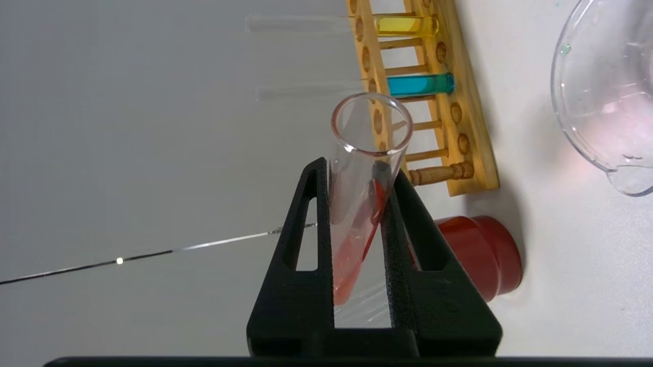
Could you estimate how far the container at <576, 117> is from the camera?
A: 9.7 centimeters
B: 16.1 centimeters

B

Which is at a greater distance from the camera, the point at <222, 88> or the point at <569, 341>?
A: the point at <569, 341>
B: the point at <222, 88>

B

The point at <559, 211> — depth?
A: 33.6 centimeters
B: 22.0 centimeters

B

